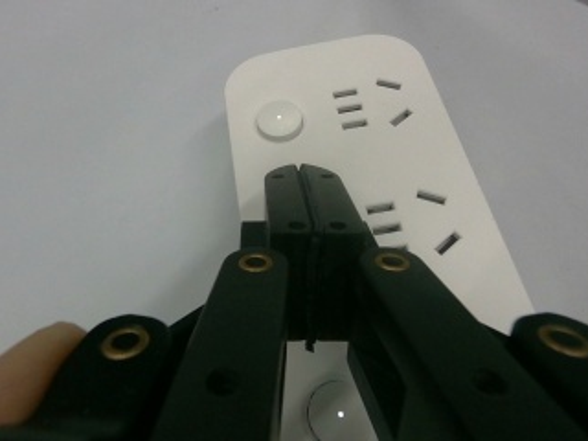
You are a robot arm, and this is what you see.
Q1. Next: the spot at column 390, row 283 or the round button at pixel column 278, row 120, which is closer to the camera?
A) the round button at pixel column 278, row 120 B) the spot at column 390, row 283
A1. B

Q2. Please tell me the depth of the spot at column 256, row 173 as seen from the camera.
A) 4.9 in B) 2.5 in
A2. A

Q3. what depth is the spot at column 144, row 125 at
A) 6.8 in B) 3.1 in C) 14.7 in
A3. A

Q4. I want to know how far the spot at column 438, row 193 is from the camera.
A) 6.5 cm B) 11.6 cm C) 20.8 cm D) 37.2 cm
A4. B

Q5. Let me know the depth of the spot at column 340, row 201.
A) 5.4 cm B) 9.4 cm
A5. B

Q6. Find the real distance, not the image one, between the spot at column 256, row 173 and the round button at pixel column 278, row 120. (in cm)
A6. 2.0 cm

